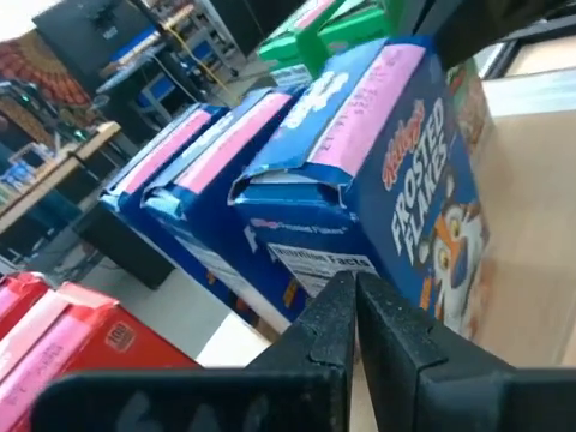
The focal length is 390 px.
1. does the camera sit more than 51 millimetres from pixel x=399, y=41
yes
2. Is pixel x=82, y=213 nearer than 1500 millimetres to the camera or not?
no
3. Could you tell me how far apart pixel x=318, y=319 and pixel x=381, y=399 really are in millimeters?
about 23 millimetres
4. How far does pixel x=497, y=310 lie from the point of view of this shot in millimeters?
about 169 millimetres
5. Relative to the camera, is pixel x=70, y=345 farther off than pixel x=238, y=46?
no
